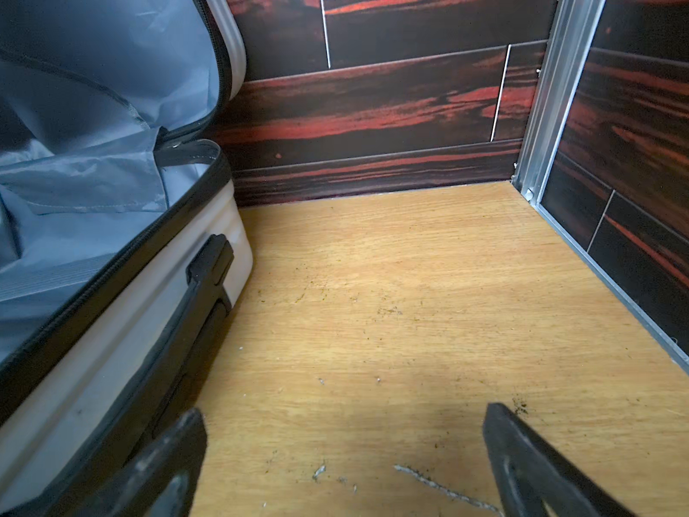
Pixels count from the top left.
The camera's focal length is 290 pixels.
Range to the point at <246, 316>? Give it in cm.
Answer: I'd say 28.5 cm.
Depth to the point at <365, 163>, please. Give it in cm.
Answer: 44.7 cm, roughly.
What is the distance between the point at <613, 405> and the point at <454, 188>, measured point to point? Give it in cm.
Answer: My estimate is 30.8 cm.
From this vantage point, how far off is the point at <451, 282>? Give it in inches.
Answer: I'd estimate 11.7 in.
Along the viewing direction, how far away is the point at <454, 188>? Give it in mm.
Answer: 441 mm from the camera.
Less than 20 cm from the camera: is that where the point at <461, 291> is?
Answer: No.
